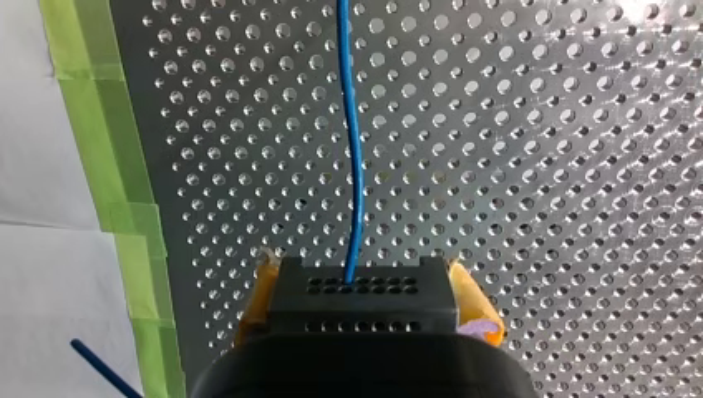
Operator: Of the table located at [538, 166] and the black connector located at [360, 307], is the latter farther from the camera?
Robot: No.
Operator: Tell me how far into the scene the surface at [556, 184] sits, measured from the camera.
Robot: About 33.9 centimeters.
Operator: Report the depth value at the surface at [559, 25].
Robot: About 30.0 centimeters.
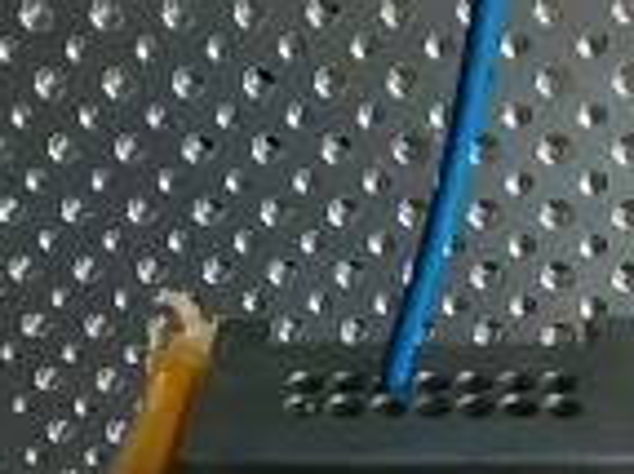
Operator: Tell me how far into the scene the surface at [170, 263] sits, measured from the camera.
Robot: About 40.0 centimeters.
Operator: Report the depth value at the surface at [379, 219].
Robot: About 37.9 centimeters.
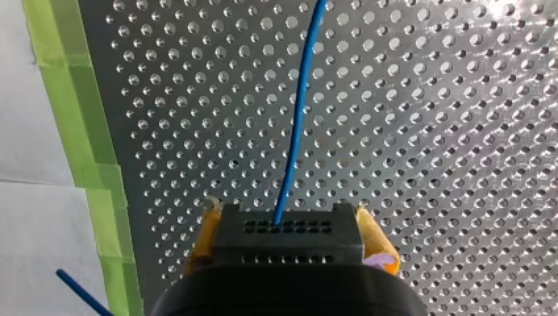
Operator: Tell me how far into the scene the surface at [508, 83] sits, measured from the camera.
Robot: About 31.3 centimeters.
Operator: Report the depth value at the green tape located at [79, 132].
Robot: About 37.4 centimeters.
